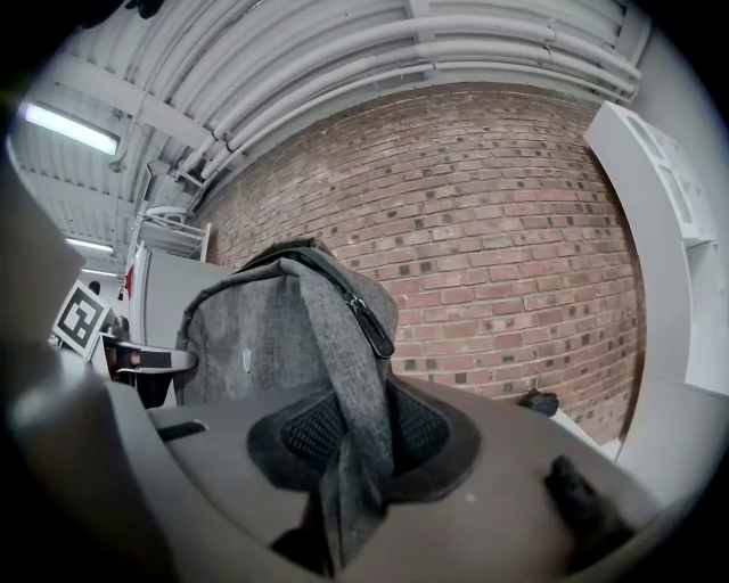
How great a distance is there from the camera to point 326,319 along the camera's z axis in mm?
97

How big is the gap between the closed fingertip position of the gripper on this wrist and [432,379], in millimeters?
585

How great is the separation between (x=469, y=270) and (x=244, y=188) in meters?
1.699

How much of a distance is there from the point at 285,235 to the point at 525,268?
3.652 ft

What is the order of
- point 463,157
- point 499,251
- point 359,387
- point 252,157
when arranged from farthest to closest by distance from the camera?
1. point 252,157
2. point 463,157
3. point 499,251
4. point 359,387

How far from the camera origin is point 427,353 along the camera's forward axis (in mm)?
582

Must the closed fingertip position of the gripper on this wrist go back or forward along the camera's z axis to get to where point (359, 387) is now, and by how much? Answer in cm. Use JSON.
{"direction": "back", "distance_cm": 1.9}

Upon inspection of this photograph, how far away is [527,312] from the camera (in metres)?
0.476

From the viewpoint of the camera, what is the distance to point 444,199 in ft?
2.002

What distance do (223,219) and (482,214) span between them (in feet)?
6.058

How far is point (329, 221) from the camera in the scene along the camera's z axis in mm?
778

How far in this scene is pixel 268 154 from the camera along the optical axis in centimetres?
108.9

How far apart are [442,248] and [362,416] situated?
0.631 metres

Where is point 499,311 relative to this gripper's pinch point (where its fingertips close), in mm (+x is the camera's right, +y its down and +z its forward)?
(467, 19, 407)

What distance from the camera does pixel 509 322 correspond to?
0.496 metres

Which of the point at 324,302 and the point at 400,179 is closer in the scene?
the point at 324,302

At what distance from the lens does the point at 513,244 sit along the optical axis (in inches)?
20.17

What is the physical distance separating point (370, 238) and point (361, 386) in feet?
2.192

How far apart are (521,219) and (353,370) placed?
2.608ft

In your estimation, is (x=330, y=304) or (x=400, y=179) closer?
(x=330, y=304)

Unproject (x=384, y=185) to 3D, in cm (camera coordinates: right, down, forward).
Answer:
(7.6, -47.7, 70.4)

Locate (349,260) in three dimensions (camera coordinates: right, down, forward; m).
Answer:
(-0.078, -0.130, 0.722)

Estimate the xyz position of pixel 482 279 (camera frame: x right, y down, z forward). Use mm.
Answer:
(406, -40, 543)

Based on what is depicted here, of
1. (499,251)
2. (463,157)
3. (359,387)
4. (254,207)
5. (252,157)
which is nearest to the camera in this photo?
(359,387)

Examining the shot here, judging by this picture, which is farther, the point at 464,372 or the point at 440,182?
the point at 440,182

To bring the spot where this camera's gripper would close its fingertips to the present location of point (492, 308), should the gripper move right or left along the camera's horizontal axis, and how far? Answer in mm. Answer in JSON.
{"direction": "right", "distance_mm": 443}

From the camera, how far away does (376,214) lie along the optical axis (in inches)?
27.62
